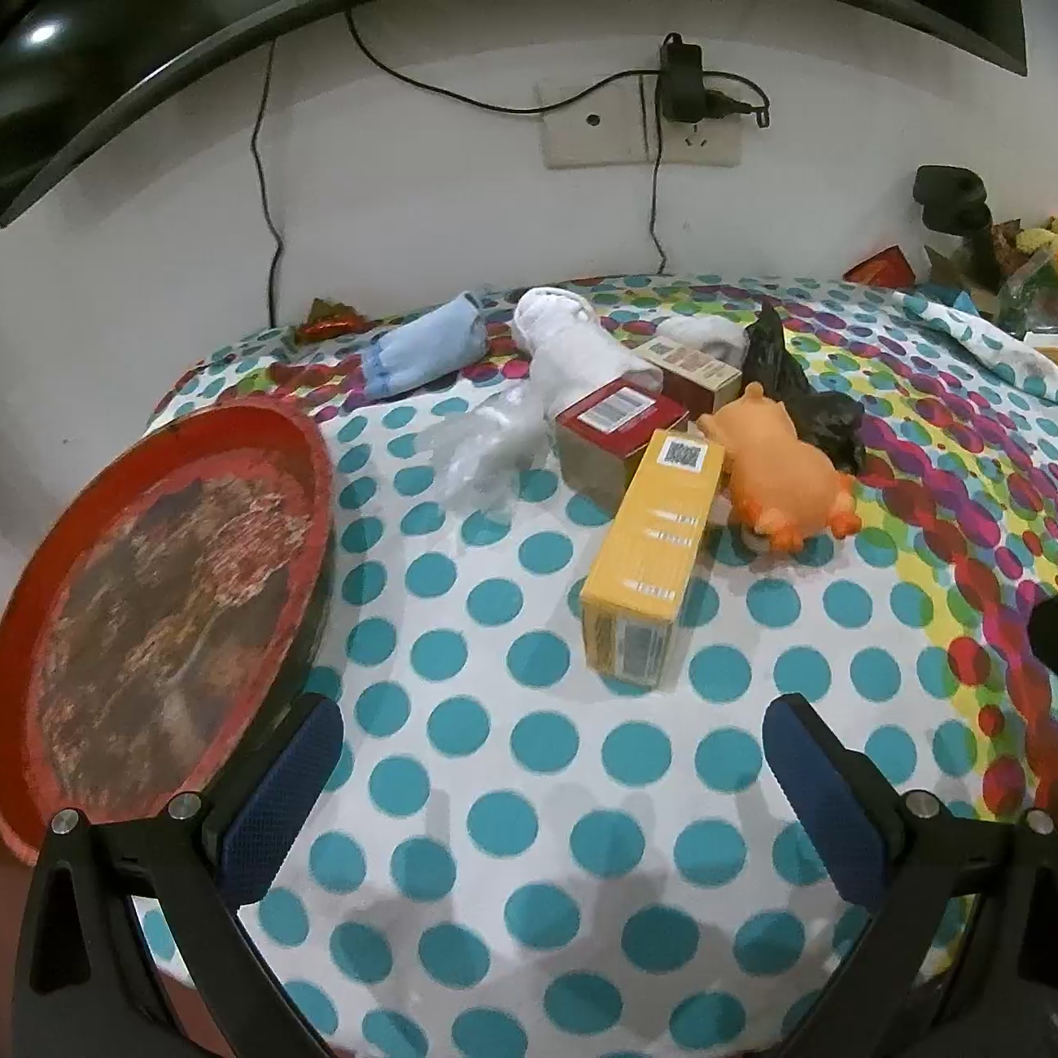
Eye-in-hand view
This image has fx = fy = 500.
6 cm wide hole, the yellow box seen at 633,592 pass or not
yes
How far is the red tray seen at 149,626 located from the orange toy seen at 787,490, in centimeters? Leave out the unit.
34.2
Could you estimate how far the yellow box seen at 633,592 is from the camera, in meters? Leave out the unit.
0.148
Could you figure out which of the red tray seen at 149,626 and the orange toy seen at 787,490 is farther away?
red tray
